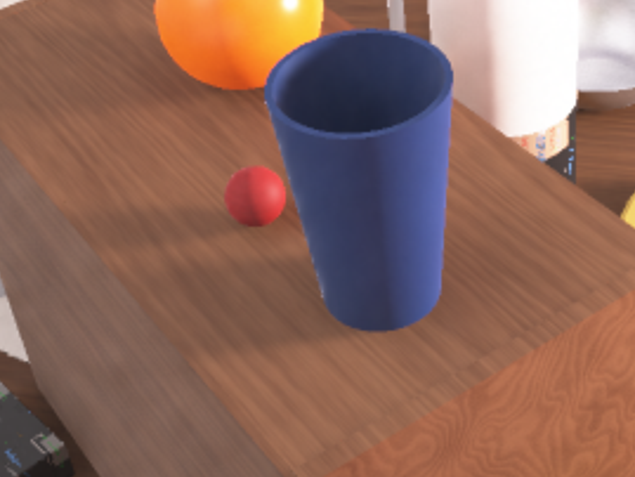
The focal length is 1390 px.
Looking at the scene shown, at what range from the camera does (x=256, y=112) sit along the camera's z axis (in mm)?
679

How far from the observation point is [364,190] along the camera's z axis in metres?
0.499

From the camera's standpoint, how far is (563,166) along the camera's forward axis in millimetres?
864

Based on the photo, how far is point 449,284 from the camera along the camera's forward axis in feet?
1.880

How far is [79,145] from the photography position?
0.675 meters

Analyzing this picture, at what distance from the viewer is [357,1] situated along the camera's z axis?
126.2cm

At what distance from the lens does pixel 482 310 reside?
0.560 meters
